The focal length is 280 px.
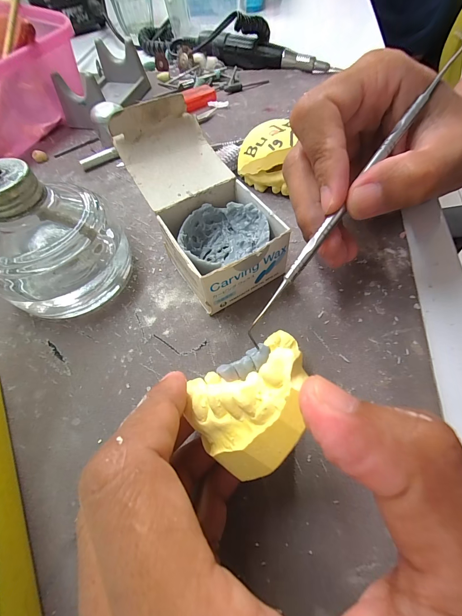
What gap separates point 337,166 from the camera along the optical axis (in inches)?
4.55

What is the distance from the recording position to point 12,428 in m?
0.13

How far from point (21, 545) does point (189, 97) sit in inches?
13.79

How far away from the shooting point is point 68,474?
0.12 m

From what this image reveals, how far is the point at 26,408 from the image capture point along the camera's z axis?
5.45 inches

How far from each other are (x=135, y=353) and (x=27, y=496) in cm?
7.4

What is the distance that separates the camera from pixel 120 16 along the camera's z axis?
404 millimetres

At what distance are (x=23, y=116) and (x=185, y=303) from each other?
0.947ft

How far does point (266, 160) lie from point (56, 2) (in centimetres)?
47.9

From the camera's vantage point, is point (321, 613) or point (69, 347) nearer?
point (321, 613)

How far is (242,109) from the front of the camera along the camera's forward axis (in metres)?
0.28

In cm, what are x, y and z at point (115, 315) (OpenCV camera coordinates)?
(-6.8, 0.4, 16.4)

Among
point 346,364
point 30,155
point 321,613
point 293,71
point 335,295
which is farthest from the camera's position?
point 293,71

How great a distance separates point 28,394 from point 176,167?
147 mm

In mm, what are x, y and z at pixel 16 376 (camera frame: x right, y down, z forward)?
(-113, 37, 148)

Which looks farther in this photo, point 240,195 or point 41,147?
point 41,147

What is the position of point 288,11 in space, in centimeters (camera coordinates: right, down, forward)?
(9.6, -48.7, 46.5)

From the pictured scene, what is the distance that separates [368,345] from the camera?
0.14 meters

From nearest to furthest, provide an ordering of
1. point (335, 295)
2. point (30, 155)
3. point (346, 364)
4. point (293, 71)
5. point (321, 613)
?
point (321, 613) < point (346, 364) < point (335, 295) < point (30, 155) < point (293, 71)

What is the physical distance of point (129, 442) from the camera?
6.1cm

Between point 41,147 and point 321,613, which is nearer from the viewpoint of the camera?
point 321,613

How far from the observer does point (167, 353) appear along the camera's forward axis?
0.15m

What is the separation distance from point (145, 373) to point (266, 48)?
0.37m
